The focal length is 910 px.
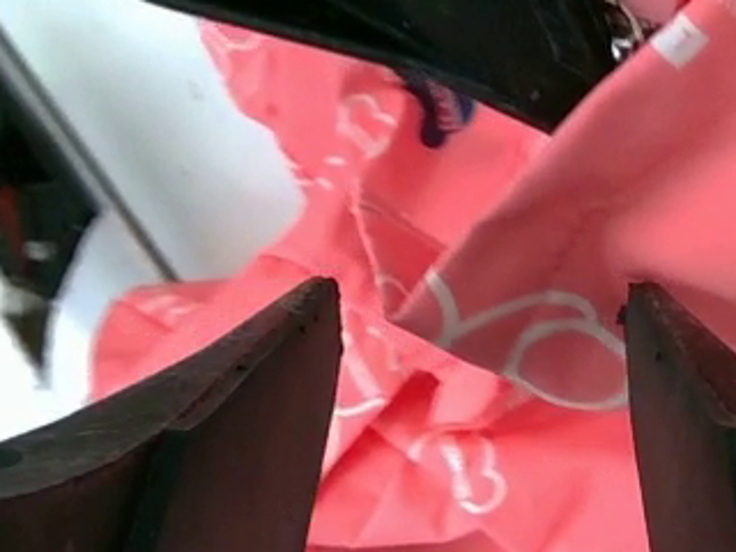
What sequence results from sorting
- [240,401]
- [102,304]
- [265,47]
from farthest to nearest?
1. [102,304]
2. [265,47]
3. [240,401]

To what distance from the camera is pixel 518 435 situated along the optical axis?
0.265 metres

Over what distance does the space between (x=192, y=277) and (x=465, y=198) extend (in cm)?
20.5

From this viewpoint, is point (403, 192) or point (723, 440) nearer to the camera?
point (723, 440)

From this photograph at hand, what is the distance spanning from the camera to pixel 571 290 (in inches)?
5.83

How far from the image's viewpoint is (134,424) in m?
0.092

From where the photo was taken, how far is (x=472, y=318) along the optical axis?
0.150 meters

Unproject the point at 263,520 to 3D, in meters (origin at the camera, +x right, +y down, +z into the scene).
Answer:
(-0.012, 0.029, 0.113)

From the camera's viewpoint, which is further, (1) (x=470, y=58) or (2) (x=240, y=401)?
(1) (x=470, y=58)

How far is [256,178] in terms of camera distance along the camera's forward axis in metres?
0.395

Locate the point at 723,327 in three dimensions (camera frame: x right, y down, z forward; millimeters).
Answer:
(55, 8, 134)

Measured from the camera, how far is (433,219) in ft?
0.893

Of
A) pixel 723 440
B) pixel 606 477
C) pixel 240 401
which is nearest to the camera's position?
pixel 723 440

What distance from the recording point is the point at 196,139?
0.419m

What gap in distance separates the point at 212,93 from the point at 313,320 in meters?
0.290

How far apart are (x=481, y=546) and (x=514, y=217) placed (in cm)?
23.7

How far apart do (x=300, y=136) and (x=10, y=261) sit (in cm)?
28.0

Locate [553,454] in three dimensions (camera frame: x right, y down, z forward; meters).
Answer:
(0.054, 0.052, 0.264)

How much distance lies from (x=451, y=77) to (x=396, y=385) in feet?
0.502

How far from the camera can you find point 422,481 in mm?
270

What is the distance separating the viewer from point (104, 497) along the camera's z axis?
0.073 m

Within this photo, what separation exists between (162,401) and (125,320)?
27.5 cm
